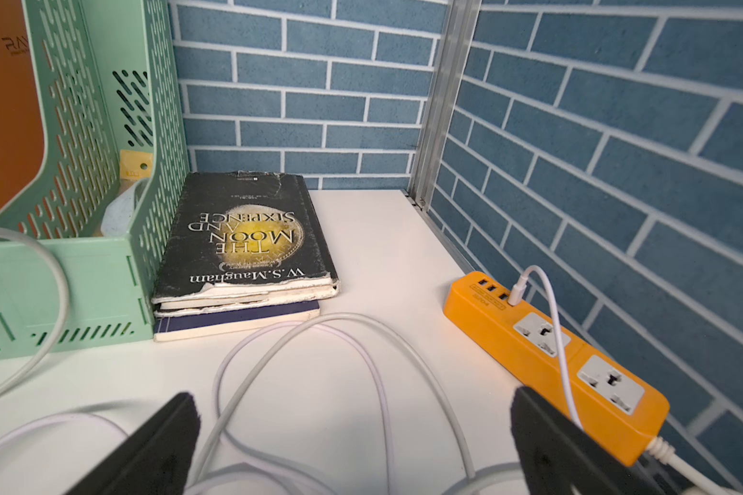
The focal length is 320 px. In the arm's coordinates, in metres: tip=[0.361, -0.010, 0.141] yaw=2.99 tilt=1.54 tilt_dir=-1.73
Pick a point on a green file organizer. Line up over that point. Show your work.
Green file organizer: at (5, 299)
Going straight down, the gripper lands: below the picture
Error right in the picture ≈ -0.217 m
Error up in the picture ≈ 0.101 m
Picture right, in the arm's axes = (cos(yaw), sin(yaw)) = (cos(2.99), sin(2.99)) = (-0.989, 0.151)
Picture up, in the arm's axes = (-sin(yaw), cos(yaw)) = (-0.151, -0.989)
Move = error right × picture right + error up × picture up = -0.217 × (-0.989, 0.151) + 0.101 × (-0.151, -0.989) = (0.199, -0.133) m
Target = tip + move = (0.361, -0.010) + (0.199, -0.133) = (0.560, -0.143) m
Distance to move = √(0.199² + (-0.133)²) = 0.239 m
Already lined up (within 0.02 m)? 0.239 ≥ 0.02, so no
